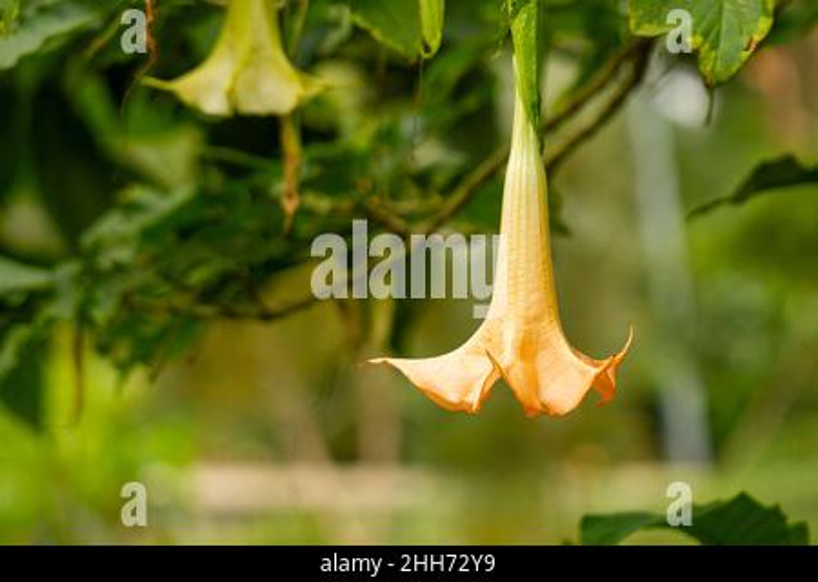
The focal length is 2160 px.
<question>What's farther from the viewpoint: the green leaf near (704, 524) or the long flower tube near (517, 313)?</question>
<answer>the green leaf</answer>
<question>What is the range offset of the surface at (237, 97) behind the flower petal near (453, 373), in m?</question>
<answer>0.26 metres</answer>
<question>For my depth test, please say which of the surface at (393, 157) and the surface at (537, 335) is the farther object.</question>
<answer>the surface at (393, 157)</answer>
<question>Where along the depth axis is the surface at (51, 286), counting from the camera, in m?</question>
<answer>1.71 metres</answer>
